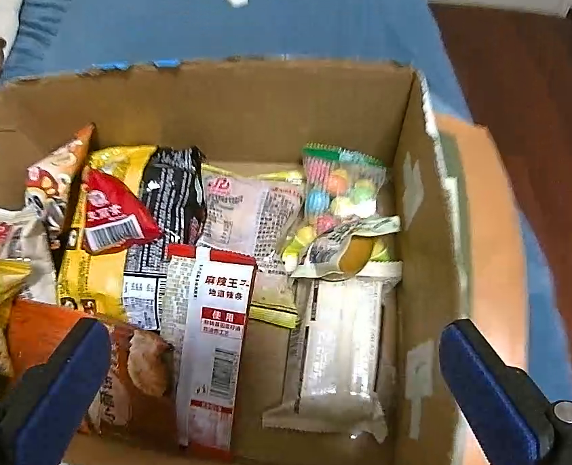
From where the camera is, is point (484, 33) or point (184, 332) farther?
point (484, 33)

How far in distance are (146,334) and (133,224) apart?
7.0 centimetres

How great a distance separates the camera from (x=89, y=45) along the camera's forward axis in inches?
35.11

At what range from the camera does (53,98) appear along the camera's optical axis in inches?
10.94

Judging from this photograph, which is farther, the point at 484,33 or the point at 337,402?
the point at 484,33

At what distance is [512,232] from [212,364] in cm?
21.7

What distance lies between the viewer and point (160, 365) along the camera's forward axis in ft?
0.730

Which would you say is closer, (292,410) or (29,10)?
(292,410)

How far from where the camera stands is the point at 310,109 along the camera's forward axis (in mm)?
279

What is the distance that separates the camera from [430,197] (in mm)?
218

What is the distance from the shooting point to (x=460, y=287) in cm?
17.4

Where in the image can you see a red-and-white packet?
(215, 327)

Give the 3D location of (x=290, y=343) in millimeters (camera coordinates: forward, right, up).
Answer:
(263, 3, -71)

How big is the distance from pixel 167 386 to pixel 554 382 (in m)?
0.256

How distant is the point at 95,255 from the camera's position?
0.874ft

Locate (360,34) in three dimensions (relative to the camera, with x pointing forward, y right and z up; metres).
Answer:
(0.854, 0.170, 0.438)

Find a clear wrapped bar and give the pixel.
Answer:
(344, 355)

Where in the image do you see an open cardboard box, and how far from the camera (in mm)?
(194,104), 282 mm

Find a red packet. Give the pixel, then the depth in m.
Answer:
(113, 212), 0.245 m

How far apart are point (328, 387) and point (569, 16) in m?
2.261

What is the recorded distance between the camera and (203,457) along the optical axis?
0.757ft
